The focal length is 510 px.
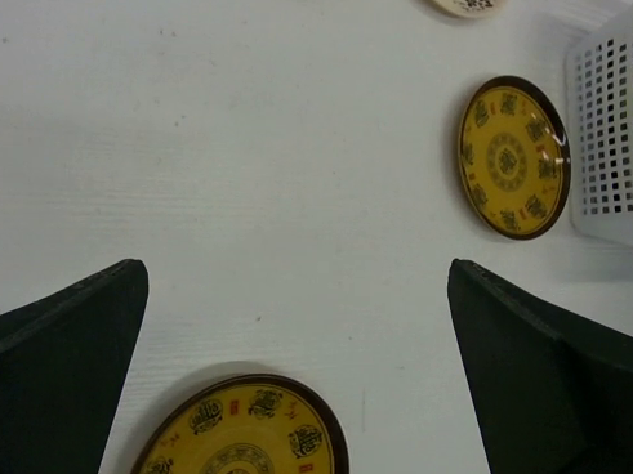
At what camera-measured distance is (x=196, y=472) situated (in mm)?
308

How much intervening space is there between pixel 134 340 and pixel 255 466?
0.22 m

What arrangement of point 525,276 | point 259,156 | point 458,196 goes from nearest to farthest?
point 259,156
point 458,196
point 525,276

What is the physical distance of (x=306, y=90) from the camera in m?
0.36

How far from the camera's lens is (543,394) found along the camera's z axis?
3.54 inches

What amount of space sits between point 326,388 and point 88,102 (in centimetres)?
24.2

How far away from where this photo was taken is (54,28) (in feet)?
0.90

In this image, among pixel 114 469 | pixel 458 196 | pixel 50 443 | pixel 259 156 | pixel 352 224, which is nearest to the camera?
pixel 50 443

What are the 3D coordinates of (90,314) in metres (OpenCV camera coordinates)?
(-0.051, 0.018, 0.115)

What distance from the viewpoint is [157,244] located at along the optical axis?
30.3 centimetres

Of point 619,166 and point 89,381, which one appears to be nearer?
point 89,381

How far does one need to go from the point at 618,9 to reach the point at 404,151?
38.0cm

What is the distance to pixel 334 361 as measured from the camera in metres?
0.36

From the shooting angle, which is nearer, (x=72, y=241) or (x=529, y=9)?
(x=72, y=241)

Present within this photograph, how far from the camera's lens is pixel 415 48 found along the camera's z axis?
410 millimetres

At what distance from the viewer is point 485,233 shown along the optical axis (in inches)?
17.47

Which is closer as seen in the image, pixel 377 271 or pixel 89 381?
pixel 89 381

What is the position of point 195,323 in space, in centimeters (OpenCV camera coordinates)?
(-7.5, 5.4, 31.3)

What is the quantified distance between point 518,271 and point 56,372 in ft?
1.43

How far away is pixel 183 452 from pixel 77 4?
0.27 m

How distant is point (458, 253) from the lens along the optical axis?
1.401 feet

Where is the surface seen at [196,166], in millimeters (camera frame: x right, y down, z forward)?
(-75, -44, 315)

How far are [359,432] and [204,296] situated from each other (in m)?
0.16
